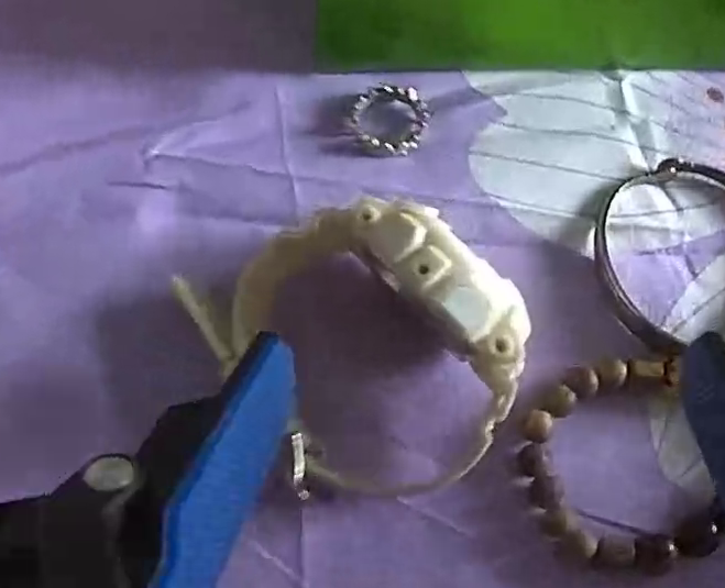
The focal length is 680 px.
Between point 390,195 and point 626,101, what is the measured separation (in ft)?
0.265

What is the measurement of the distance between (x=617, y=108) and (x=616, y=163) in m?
0.020

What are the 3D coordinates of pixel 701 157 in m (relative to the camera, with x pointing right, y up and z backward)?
(0.102, 0.039, -0.183)

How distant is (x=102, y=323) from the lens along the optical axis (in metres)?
0.163

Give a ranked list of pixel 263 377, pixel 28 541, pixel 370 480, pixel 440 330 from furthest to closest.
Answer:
pixel 370 480
pixel 440 330
pixel 263 377
pixel 28 541

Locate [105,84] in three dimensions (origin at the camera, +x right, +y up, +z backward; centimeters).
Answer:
(-7.9, 5.9, -18.6)

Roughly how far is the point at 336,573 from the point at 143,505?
0.077 m

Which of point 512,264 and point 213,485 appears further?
point 512,264

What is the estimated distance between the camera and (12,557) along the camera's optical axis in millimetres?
75

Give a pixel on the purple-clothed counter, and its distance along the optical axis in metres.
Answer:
[46, 129], 0.180 metres

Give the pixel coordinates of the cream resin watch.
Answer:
(415, 315)

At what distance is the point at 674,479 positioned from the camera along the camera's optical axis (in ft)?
0.500

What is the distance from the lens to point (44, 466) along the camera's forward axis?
15.1cm

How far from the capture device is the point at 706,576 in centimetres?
14.3

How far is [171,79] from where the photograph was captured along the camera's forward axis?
18.7 centimetres

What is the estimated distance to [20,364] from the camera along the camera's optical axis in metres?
0.159

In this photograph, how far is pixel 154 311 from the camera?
165 mm

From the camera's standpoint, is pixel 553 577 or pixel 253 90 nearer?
pixel 553 577

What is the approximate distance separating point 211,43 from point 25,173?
0.069m
